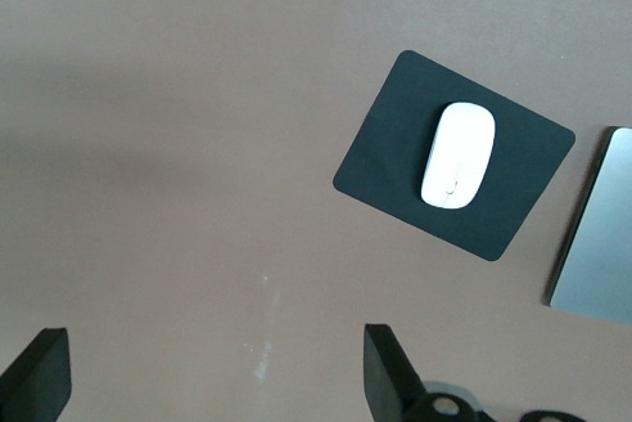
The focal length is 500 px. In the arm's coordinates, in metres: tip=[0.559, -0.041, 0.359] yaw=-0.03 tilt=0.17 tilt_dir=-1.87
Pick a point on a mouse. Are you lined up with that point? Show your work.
Mouse: pixel (465, 134)
Going straight down, the gripper lands at: (256, 119)
Gap right in the picture ≈ 0.207 m
Gap up in the picture ≈ -0.013 m
Picture right, in the arm's axes = (cos(yaw), sin(yaw)) = (cos(-0.03), sin(-0.03)) = (1.000, -0.030)
Picture up, in the arm's axes = (-sin(yaw), cos(yaw)) = (0.030, 1.000)
Move = gap right × picture right + gap up × picture up = 0.207 × (1.000, -0.030) + (-0.013) × (0.030, 1.000) = (0.207, -0.019) m
New position = tip + move = (0.559, -0.041) + (0.207, -0.019) = (0.766, -0.060) m
Length of the move = √(0.207² + (-0.019)²) = 0.208 m
Lined up (within 0.02 m)? 0.208 ≥ 0.02, so no
